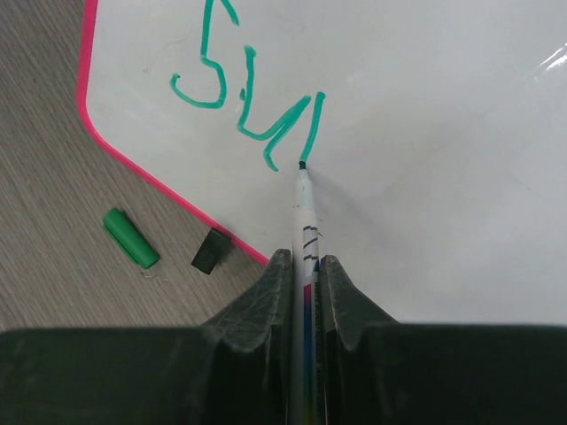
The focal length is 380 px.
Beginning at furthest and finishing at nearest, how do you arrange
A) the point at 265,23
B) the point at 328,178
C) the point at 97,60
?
the point at 97,60, the point at 328,178, the point at 265,23

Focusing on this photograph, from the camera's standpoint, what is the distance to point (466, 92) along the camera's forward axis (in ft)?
0.43

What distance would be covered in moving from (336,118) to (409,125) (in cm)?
3.0

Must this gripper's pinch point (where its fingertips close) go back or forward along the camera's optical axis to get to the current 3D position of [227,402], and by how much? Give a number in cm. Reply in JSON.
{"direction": "back", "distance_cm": 10.2}

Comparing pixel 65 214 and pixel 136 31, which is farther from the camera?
pixel 65 214

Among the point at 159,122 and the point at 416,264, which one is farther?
the point at 159,122

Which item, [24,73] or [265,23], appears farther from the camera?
[24,73]

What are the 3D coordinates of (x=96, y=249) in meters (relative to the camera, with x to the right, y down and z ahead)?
(-0.118, 0.023, 0.252)

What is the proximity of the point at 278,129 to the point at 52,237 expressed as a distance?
17.0 centimetres

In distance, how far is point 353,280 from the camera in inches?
8.14

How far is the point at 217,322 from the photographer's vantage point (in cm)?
8.3

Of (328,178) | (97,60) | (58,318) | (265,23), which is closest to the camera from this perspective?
(265,23)

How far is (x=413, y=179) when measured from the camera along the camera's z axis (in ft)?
0.52

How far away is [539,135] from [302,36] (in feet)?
0.31

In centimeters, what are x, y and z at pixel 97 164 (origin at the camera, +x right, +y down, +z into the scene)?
(-11.9, -3.1, 25.7)

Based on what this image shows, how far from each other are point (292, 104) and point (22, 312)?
21.1 centimetres

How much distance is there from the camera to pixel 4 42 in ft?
0.85

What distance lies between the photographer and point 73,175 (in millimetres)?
255

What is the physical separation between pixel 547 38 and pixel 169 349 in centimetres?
14.1

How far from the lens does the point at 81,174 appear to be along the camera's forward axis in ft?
0.84

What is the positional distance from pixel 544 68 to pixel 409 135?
1.96 inches

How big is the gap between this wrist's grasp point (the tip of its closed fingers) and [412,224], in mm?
57

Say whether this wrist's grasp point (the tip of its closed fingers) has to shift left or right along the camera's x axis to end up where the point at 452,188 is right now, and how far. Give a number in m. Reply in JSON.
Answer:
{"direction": "right", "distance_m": 0.061}

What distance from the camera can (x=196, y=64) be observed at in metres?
0.17

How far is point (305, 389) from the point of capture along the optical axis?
0.10 metres

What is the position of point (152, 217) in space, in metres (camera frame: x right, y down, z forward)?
(-0.084, 0.003, 0.256)

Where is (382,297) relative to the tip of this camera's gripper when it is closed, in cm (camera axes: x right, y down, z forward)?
(4.5, 2.7, 5.6)
